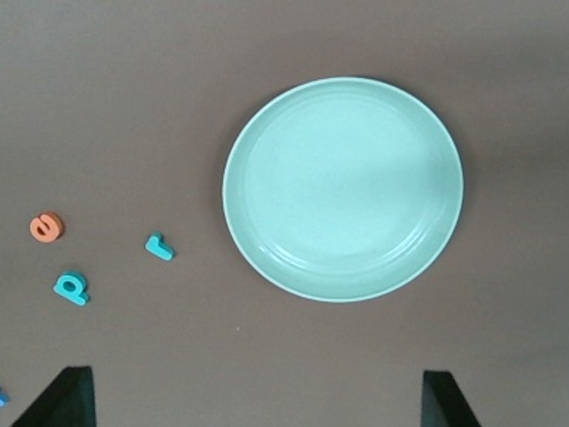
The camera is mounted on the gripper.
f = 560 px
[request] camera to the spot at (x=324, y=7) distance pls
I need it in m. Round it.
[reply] Roughly 0.43 m.
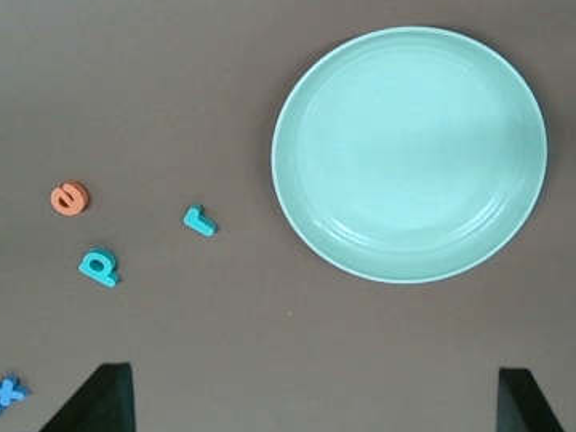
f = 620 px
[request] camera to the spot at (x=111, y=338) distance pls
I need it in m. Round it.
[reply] Roughly 0.57 m.
